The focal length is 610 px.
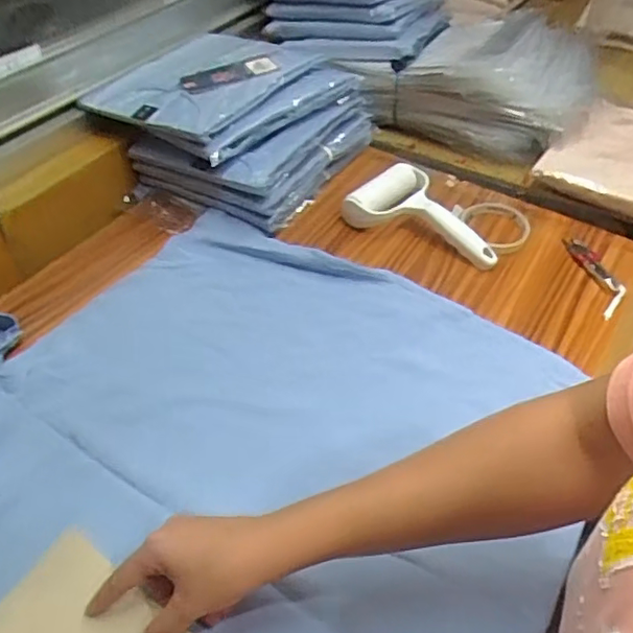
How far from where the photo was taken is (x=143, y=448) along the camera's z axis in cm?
54.1

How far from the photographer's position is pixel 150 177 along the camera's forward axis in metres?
0.790

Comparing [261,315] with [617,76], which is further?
[617,76]

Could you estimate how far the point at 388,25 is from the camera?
884mm

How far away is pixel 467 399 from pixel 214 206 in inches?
15.02

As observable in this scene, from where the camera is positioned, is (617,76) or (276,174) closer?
(276,174)

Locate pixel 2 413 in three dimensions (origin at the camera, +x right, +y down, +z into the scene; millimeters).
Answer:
(-285, 88, 557)

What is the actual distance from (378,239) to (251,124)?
0.203 meters

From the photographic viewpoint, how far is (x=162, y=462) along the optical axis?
0.533m

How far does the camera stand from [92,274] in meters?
0.697

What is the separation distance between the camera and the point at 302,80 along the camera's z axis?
30.20 inches

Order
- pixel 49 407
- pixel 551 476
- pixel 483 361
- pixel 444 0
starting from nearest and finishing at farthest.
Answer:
pixel 551 476, pixel 49 407, pixel 483 361, pixel 444 0

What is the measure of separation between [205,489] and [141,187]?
447 millimetres

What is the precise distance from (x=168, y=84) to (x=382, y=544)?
601 millimetres

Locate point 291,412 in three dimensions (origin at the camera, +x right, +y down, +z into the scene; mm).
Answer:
(-23, 90, 575)

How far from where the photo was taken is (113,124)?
2.445 feet

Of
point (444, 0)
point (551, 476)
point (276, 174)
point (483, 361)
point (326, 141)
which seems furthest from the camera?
point (444, 0)

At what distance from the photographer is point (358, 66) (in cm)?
88.7

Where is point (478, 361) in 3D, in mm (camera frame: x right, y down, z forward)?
(166, 46, 624)

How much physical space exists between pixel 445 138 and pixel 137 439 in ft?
1.936

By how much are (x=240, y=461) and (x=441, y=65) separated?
0.611 metres

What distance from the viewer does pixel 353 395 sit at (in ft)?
1.941

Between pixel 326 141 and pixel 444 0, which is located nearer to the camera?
pixel 326 141
